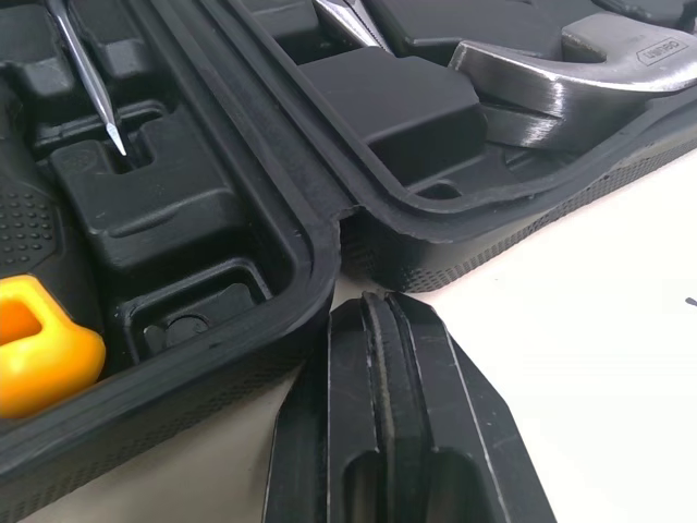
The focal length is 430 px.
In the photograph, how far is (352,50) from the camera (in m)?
0.123

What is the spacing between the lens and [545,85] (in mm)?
107

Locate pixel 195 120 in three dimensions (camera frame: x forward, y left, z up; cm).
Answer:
(9.7, 3.4, 3.3)

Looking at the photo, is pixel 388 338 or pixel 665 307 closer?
pixel 388 338

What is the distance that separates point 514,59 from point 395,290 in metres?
0.066

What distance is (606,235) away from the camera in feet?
0.386

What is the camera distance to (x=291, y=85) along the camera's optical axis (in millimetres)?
98

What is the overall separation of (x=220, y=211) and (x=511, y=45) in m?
0.092

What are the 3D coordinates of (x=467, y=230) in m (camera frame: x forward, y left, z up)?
(0.079, -0.022, 0.006)

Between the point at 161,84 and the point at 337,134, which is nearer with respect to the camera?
the point at 337,134

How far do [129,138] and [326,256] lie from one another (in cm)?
6.5

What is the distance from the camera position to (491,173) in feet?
0.359

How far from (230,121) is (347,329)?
52mm

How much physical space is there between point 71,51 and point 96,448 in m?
0.100

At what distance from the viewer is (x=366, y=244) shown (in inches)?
3.42

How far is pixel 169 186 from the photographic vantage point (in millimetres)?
89

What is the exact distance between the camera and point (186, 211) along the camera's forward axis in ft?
0.286

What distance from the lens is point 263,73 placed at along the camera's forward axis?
100 mm

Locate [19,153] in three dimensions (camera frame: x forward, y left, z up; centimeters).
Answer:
(8.8, 6.7, 2.3)

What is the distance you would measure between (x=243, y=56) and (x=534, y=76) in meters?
0.072

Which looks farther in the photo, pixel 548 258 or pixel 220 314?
pixel 548 258
